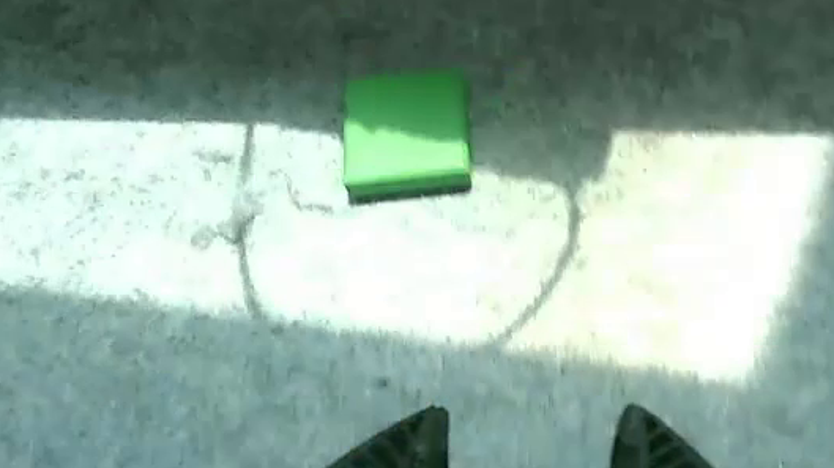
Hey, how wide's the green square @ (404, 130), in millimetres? 35 millimetres
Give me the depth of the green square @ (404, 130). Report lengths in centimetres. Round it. 20 centimetres
